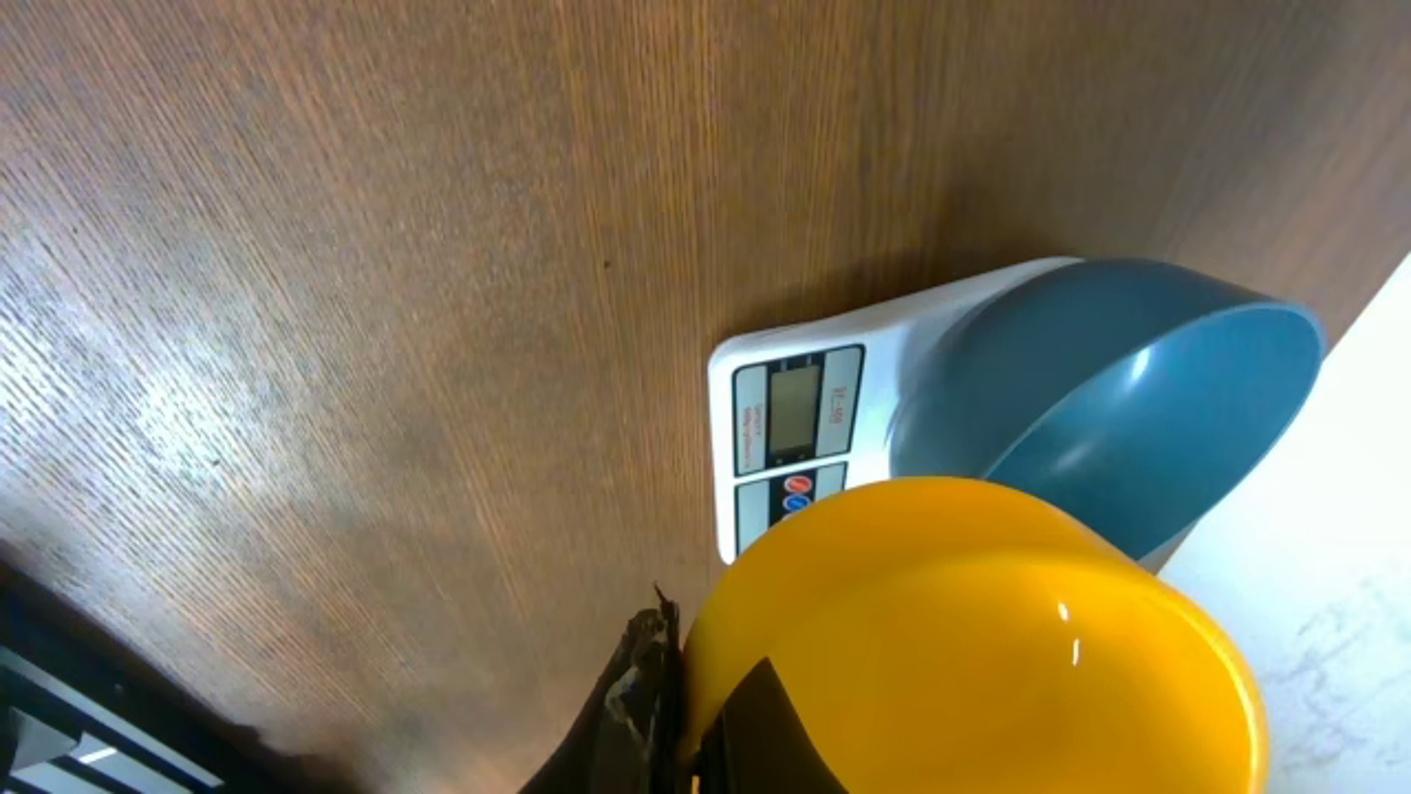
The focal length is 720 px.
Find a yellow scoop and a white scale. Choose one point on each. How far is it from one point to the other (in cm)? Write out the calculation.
Yellow scoop: pixel (997, 664), depth: about 10.5 cm
White scale: pixel (810, 382), depth: about 29.6 cm
Gap in the image plane: about 4.6 cm
Depth gap = 29.6 - 10.5 = 19.1 cm
Total distance = sqrt(gap in the image plane^2 + depth gap^2) = sqrt(4.6^2 + 19.1^2) = 19.6 cm
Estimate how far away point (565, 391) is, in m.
0.278
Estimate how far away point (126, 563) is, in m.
0.257
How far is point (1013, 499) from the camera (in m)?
0.097
